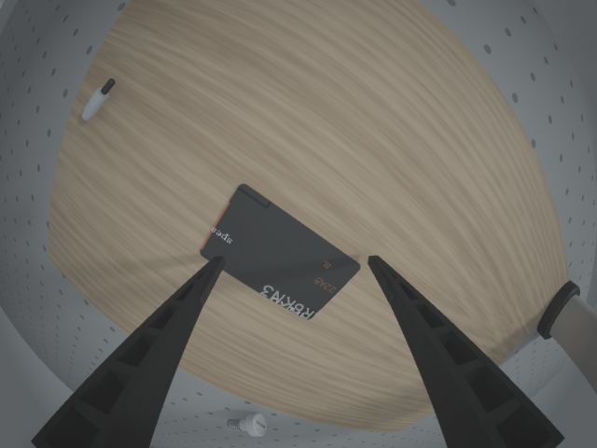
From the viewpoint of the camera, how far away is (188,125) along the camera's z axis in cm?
11.0

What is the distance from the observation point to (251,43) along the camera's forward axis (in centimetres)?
9.5

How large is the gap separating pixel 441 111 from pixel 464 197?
0.181 feet

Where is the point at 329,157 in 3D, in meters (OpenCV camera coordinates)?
(0.016, -0.034, 0.116)

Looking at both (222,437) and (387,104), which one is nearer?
(387,104)

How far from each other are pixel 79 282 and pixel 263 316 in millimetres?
190

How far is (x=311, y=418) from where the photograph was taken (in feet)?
0.687

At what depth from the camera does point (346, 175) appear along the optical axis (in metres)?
0.119

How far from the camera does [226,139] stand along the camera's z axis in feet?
0.370

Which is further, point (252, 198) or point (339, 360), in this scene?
point (339, 360)

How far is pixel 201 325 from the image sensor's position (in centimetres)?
15.6

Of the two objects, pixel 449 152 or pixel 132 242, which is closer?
pixel 449 152

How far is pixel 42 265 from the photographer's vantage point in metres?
0.149

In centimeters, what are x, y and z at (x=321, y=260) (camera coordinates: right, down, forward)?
(1.3, 2.2, 13.5)

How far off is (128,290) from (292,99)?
0.185 meters

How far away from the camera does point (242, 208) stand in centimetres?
12.5

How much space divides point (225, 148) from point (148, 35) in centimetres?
9.7
